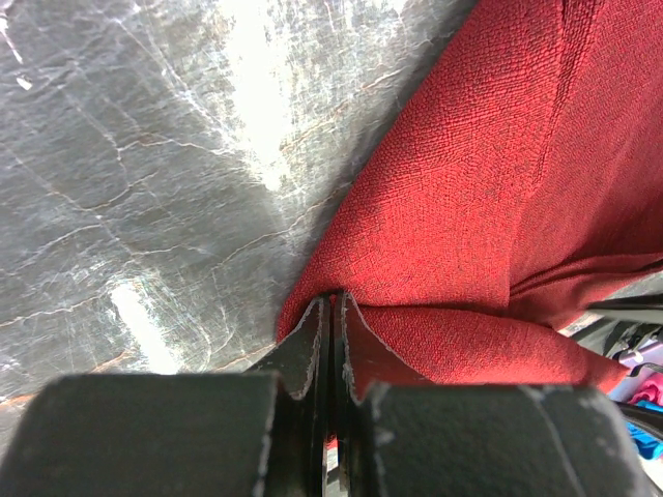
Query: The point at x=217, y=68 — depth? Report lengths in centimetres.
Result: approx. 8.7 centimetres
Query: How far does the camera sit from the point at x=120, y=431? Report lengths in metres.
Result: approx. 0.031 metres
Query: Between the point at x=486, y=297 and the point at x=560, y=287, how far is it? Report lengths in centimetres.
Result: approx. 6.8 centimetres
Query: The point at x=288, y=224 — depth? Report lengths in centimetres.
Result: approx. 12.3 centimetres
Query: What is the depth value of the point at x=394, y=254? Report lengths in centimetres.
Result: approx. 14.8 centimetres
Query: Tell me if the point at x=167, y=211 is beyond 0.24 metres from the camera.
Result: nope
